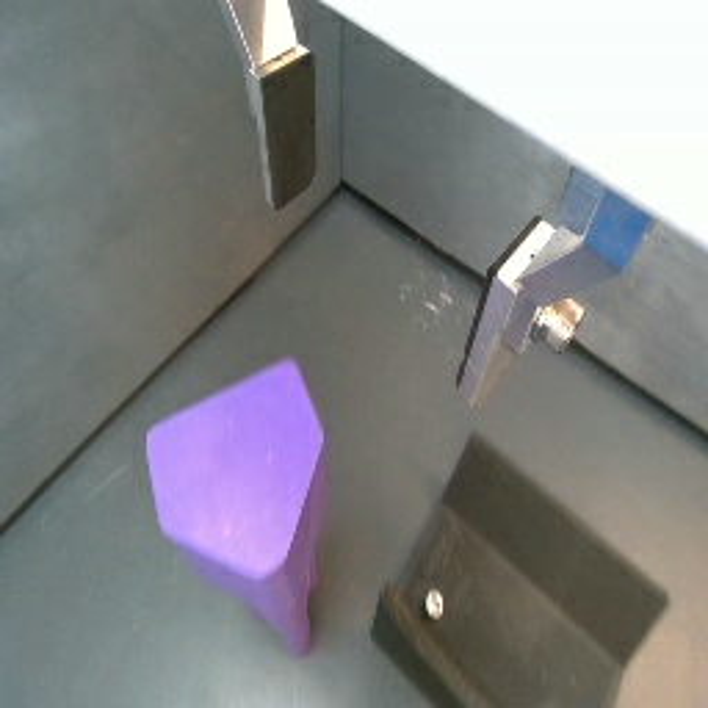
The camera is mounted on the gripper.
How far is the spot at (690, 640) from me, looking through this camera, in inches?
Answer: The distance between the lens and the spot at (690, 640) is 9.9in.
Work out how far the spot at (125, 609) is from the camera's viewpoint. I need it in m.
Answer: The z-distance from the camera to the spot at (125, 609) is 0.257m.
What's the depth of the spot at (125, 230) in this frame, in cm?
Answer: Relative to the camera, the spot at (125, 230) sits at a depth of 30.9cm.
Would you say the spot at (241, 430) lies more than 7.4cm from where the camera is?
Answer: yep
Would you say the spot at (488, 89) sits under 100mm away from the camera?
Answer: yep
